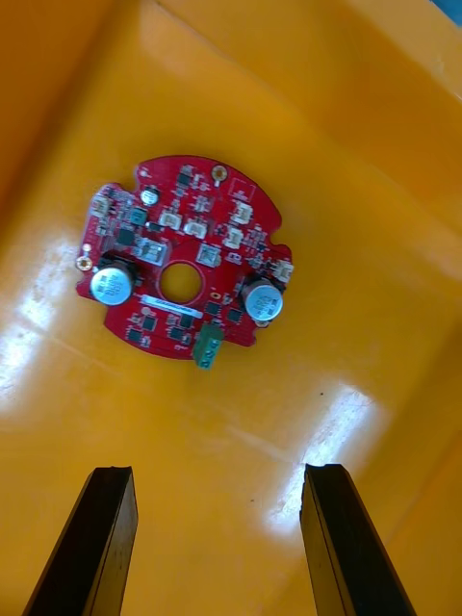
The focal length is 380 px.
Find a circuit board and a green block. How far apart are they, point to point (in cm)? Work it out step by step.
Circuit board: at (124, 251), depth ≈ 16.2 cm
Green block: at (209, 341), depth ≈ 16.4 cm
Offset across the image ≈ 5.3 cm
Depth offset = 16.4 - 16.2 = 0.2 cm
Total distance = sqrt(offset across the image^2 + depth offset^2) = sqrt(5.3^2 + 0.2^2) = 5.3 cm
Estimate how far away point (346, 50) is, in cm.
12.6
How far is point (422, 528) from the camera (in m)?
0.20
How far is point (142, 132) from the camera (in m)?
0.16
